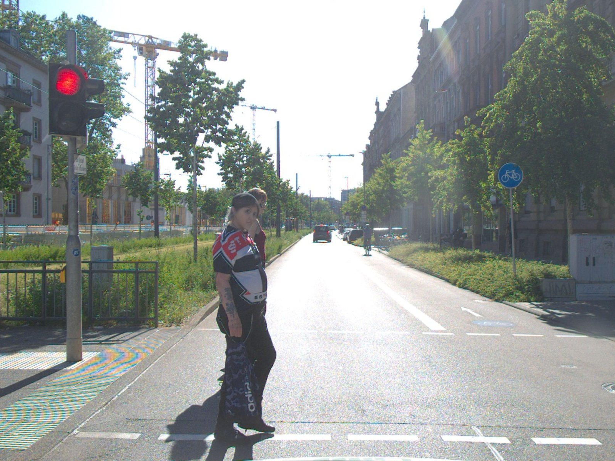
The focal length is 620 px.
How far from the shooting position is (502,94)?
17.2 meters

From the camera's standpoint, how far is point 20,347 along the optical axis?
26.4ft

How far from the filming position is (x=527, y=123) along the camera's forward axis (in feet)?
51.6

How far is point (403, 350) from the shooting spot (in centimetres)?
792

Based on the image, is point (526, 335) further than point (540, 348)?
Yes

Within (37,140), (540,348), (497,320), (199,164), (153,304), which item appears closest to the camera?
(540,348)

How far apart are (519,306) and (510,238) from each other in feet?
62.3

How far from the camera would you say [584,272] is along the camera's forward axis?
14126 mm

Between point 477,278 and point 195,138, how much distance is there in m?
8.56

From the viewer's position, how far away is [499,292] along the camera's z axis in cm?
1457

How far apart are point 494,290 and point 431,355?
25.8 feet

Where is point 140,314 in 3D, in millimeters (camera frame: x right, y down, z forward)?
(-2574, 1234, 9713)

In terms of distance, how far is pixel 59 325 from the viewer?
964cm

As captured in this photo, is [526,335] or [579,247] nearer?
[526,335]

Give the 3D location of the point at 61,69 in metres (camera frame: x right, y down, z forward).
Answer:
(-2.61, -1.63, 6.69)

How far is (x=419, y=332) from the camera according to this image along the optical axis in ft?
30.6

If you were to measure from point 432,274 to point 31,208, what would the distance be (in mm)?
42501

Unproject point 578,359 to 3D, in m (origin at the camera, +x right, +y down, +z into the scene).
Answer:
(3.37, 1.52, 7.61)

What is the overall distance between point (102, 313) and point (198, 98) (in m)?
7.87

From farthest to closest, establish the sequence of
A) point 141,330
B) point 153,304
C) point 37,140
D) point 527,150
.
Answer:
point 37,140
point 527,150
point 153,304
point 141,330

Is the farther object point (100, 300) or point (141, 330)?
point (100, 300)

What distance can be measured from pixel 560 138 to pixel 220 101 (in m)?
8.50

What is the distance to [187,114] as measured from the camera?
16.1 m
